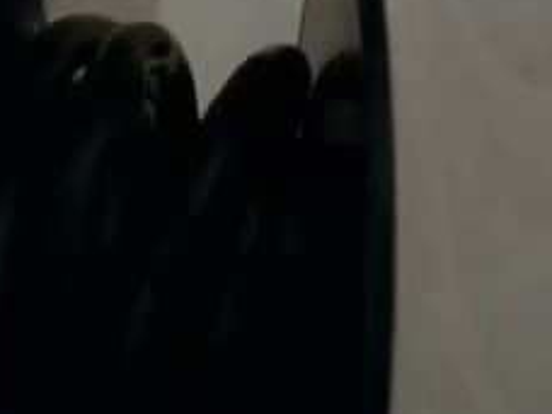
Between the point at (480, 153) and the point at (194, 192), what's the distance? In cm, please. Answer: Roughly 8.2 centimetres in a straight line.
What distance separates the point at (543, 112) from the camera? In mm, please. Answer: Somewhere near 157 millimetres.
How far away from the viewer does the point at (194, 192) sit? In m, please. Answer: 0.086 metres, roughly.
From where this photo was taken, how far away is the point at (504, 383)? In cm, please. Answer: It's about 13.7 centimetres away.
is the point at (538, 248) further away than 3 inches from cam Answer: yes
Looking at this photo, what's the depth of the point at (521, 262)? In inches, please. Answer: That's 5.7 inches.
